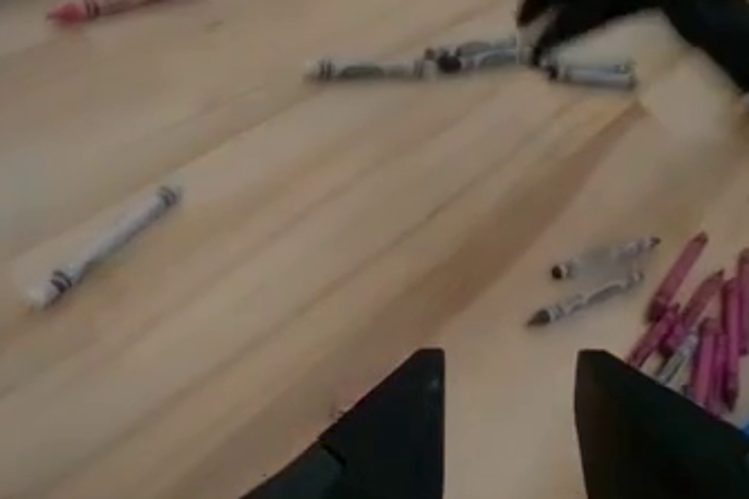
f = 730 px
In top-left-origin pixel coordinates, is the y of the grey crayon @ (x=65, y=278) minus the y of the red crayon @ (x=79, y=10) positive or negative? Answer: positive
If you faced the camera, which of your ears, left or right, would be nearer to the red crayon @ (x=79, y=10)? Answer: right
A vertical line starts at the photo's centre and slides sideways. To reach a side edge without ever crossing the red crayon @ (x=79, y=10), which way should it slide, left or right? Answer: right
Scanning this photo from top to bottom, which of the grey crayon @ (x=65, y=278) or the red crayon @ (x=79, y=10) do you reach last? Answer: the grey crayon
